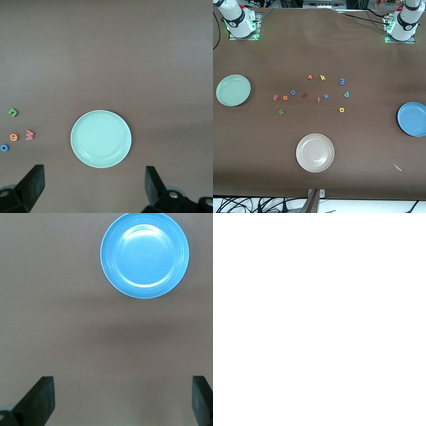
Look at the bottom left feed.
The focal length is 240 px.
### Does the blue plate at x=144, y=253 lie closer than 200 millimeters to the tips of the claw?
no

